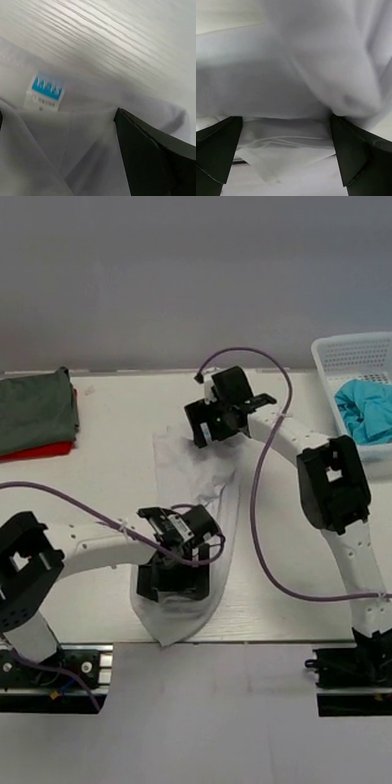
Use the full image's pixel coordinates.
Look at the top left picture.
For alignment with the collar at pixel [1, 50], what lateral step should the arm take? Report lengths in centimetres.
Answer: 4.0 left
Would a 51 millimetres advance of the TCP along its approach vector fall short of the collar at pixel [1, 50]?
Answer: no
